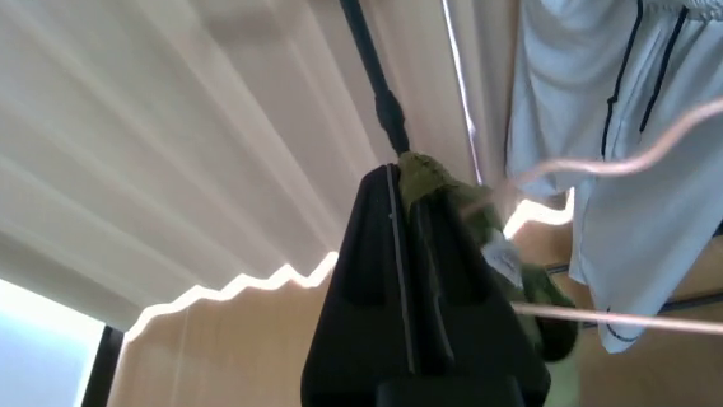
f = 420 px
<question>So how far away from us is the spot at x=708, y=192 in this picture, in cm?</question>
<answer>Roughly 38.6 centimetres.</answer>
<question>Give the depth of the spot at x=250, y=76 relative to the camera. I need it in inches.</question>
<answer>I'd estimate 27.4 inches.</answer>
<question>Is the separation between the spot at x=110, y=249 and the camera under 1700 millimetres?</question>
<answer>Yes</answer>
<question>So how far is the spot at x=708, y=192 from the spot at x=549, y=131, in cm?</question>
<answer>Just about 29.7 centimetres.</answer>
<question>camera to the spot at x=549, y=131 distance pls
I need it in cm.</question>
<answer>The depth is 66.2 centimetres.</answer>
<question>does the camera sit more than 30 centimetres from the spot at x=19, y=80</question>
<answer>Yes</answer>
